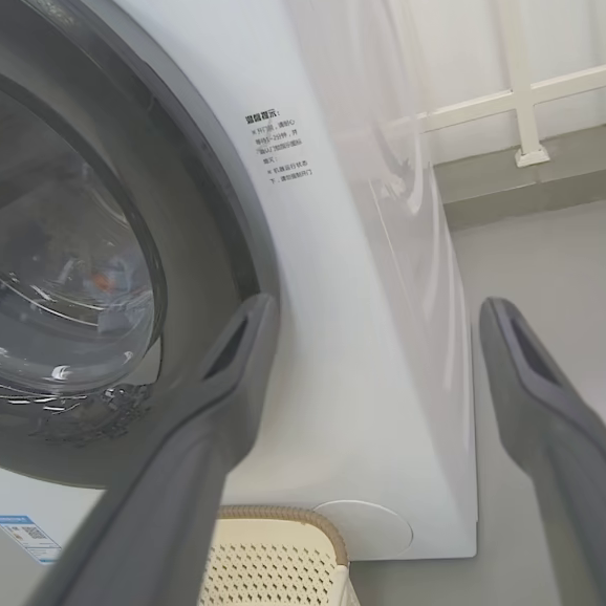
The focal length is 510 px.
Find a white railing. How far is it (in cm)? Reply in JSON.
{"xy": [528, 90], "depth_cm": 115.7}
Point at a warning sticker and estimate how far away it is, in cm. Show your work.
Pixel: (277, 141)
Edge pixels: (267, 110), (290, 180)
Size in pixels = √((290 − 267)² + (180 − 110)²) = 74 px
Actual size ≈ 4.6 cm
Depth = focal length × actual size ÷ size in pixels = 510 × 4.6 ÷ 74 = 31.7 cm
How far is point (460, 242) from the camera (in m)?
1.153
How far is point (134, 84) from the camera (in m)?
0.281
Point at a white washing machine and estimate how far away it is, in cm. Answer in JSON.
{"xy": [133, 164], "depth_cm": 31.1}
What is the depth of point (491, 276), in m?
1.005
